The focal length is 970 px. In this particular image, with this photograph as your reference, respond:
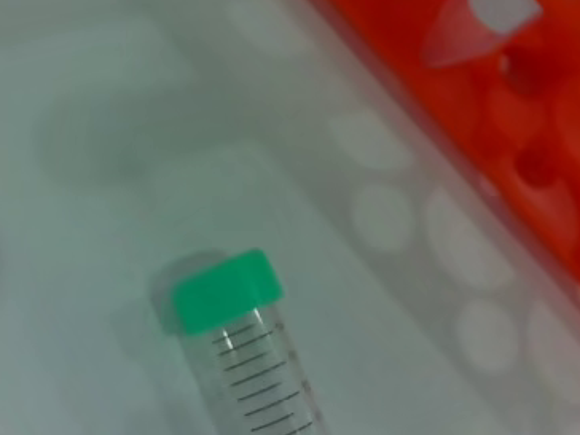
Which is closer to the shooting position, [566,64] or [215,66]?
[215,66]

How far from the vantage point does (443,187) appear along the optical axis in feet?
0.77

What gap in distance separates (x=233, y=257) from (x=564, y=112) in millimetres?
95

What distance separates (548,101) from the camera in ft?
0.81

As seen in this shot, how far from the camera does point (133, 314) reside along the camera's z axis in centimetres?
19.4

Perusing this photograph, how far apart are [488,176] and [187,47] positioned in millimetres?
78

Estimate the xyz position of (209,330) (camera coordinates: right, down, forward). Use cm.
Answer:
(-1.6, 2.3, 19.6)

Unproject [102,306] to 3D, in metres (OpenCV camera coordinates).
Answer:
(-0.037, 0.018, 0.191)

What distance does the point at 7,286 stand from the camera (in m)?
0.18

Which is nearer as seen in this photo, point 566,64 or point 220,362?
point 220,362

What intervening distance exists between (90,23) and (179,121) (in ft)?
0.10

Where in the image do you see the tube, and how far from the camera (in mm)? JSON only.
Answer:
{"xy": [263, 434], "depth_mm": 191}

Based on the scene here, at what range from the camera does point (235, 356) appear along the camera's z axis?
0.19 m

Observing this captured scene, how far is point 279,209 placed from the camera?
8.45 inches

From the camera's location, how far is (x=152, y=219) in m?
0.20

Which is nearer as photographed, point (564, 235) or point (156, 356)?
point (156, 356)

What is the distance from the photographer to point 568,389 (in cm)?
23.6

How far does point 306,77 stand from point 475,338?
0.234 ft
